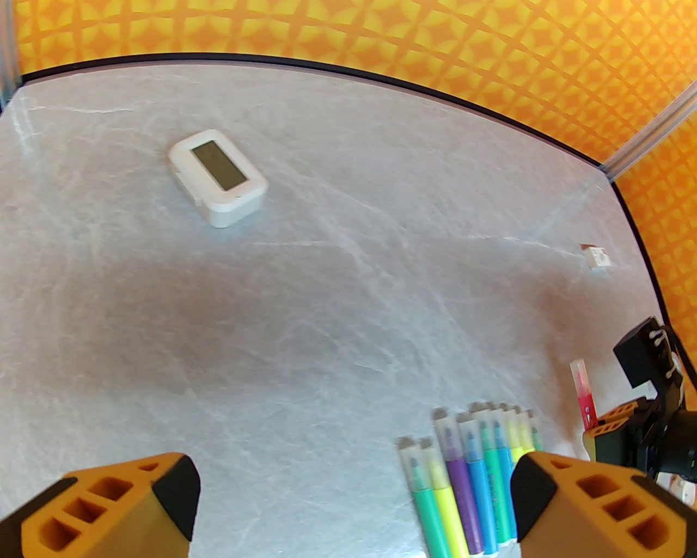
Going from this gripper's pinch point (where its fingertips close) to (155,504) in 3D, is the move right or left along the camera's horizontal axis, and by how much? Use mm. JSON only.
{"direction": "left", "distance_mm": 40}

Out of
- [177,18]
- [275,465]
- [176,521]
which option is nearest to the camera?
[176,521]

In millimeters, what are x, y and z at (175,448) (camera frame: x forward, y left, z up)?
(207, 114, -102)

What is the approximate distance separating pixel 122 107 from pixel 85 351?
0.857 feet

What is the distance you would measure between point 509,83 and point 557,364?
443mm

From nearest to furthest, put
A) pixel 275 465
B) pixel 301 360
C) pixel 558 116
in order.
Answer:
pixel 275 465 < pixel 301 360 < pixel 558 116

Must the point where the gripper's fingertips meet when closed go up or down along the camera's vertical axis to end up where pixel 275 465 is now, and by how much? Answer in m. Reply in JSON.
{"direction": "down", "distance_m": 0.070}

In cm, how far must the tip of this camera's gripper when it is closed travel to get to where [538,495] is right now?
5.8

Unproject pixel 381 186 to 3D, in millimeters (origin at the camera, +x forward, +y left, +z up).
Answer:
(354, -36, 106)

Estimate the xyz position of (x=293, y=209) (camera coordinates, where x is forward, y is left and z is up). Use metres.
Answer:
(0.310, 0.046, 0.073)

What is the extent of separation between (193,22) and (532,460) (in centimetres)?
51.2

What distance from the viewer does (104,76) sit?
0.988ft

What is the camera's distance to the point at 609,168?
2.163 ft

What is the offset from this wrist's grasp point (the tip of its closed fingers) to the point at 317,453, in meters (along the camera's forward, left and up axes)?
(0.146, 0.015, -0.066)

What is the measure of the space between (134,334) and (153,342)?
0.02m

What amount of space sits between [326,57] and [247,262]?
33.4 centimetres

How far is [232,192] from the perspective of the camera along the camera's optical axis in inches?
10.46

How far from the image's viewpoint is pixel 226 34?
35.2 centimetres

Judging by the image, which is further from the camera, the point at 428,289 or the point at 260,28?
the point at 260,28

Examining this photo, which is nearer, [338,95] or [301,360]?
[301,360]

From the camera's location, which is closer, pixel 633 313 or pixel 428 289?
pixel 428 289

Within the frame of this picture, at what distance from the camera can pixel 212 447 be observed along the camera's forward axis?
0.709ft

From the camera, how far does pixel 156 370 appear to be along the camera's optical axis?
0.730ft

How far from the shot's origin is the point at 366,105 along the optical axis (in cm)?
40.5

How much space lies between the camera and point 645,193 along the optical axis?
59.3cm

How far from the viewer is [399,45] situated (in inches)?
16.19

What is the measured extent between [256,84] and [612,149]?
0.77 metres
